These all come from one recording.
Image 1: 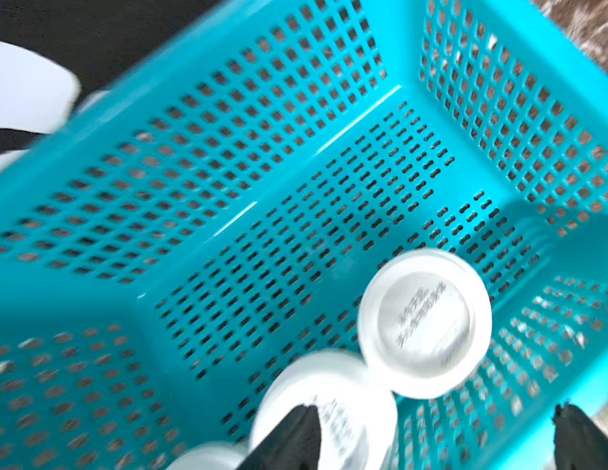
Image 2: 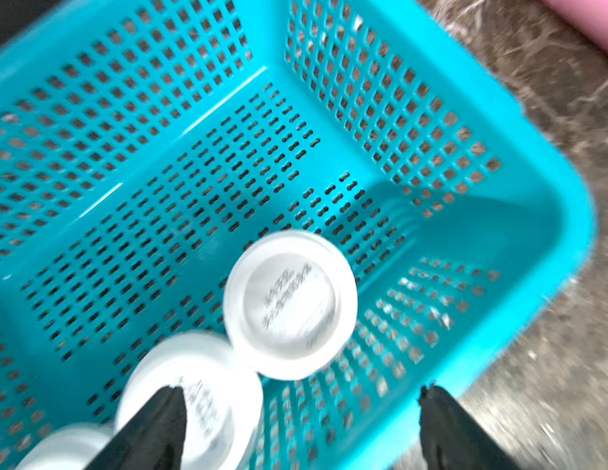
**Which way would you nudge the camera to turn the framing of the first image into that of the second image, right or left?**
Right.

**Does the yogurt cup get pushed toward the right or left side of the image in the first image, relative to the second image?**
Right.

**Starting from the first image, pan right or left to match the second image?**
Right.

